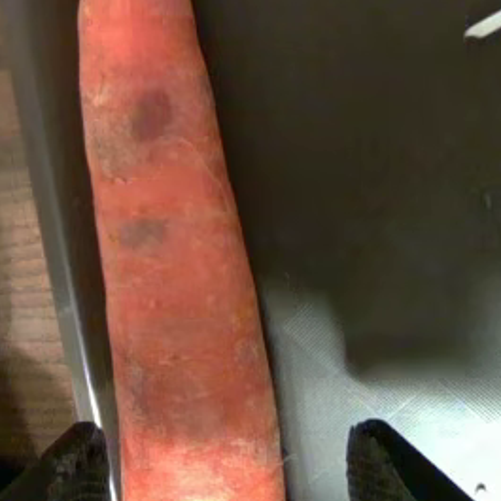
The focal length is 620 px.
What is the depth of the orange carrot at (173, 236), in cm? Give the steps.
Physical span ≈ 2.1 cm
Edges: (99, 244), (238, 230)
Apparent span = √((238 − 99)² + (244 − 230)²) = 140 px
Depth = focal length × physical span / apparent span = 620 × 2.1 / 140 = 9.3 cm
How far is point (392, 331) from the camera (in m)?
0.10
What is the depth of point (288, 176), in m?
0.10
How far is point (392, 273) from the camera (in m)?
0.10
